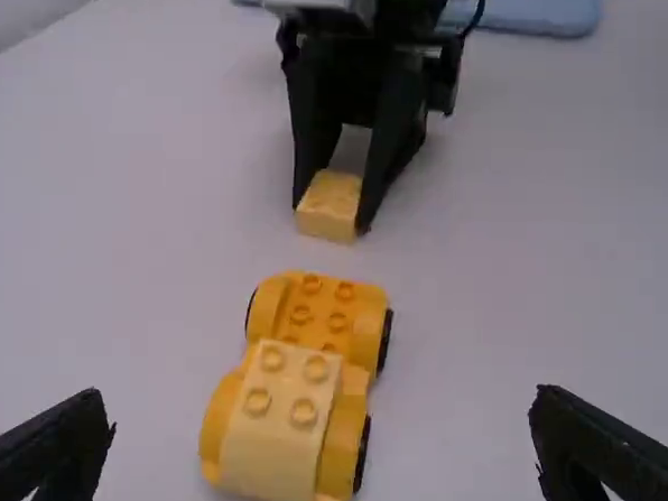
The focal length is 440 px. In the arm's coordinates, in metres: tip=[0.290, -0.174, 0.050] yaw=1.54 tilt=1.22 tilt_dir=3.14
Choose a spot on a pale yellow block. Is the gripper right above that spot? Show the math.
Pale yellow block: pixel (277, 423)
Spot straight below the gripper: (339, 498)
Offset right in the picture ~ -0.019 m
Offset up in the picture ~ 0.018 m
Picture right, in the arm's axes = (cos(yaw), sin(yaw)) = (cos(1.54), sin(1.54)) = (0.031, 1.000)
Picture up, in the arm's axes = (-sin(yaw), cos(yaw)) = (-1.000, 0.031)
Move = offset right * picture right + offset up * picture up = -0.019 * (0.031, 1.000) + 0.018 * (-1.000, 0.031) = (-0.019, -0.018) m
Target = tip + move = (0.290, -0.174) + (-0.019, -0.018) = (0.271, -0.192) m
Length of the move = sqrt((-0.019)**2 + (-0.018)**2) = 0.026 m
Lined up (within 0.02 m)? 0.026 >= 0.02, so no
